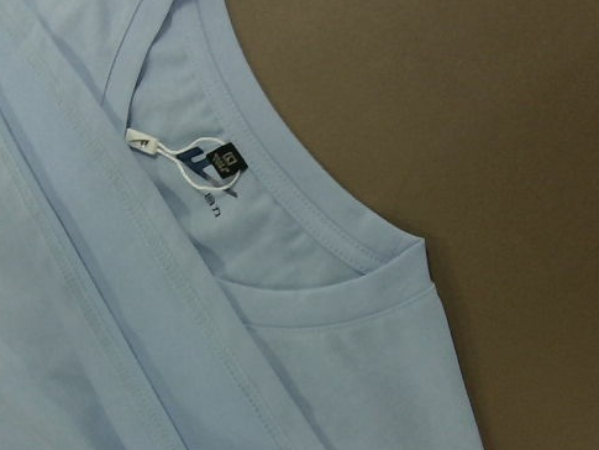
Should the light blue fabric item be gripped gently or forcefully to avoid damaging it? Gently
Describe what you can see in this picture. A light blue garment lies on a plain brown surface, with its neckline open and part of the fabric folded over. A white string with small tags is attached inside the neck, next to some dark printing.
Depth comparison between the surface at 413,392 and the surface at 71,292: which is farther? The surface at 71,292 is deeper.
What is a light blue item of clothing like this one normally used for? Wearing on the body
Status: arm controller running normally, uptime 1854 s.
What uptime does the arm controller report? 1854 s
